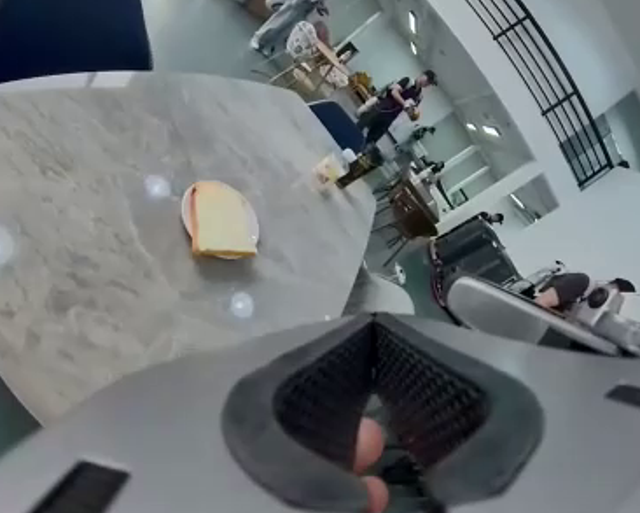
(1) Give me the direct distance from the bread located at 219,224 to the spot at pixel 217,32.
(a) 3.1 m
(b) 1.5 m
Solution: (a) 3.1 m
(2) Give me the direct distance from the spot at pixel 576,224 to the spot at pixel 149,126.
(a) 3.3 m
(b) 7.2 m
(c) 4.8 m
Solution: (c) 4.8 m
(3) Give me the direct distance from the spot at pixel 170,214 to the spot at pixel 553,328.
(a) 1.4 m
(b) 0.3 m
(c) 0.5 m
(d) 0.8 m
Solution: (c) 0.5 m
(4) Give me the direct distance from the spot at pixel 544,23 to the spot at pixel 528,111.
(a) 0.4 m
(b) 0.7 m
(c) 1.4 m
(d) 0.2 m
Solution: (c) 1.4 m
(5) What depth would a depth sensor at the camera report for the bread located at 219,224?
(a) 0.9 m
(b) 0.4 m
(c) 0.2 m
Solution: (b) 0.4 m
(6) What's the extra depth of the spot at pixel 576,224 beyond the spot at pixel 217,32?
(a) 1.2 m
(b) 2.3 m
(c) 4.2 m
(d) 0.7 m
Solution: (d) 0.7 m
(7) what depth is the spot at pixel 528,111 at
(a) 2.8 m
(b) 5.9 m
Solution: (a) 2.8 m
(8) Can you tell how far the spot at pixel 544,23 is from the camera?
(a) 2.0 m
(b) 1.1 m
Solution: (a) 2.0 m
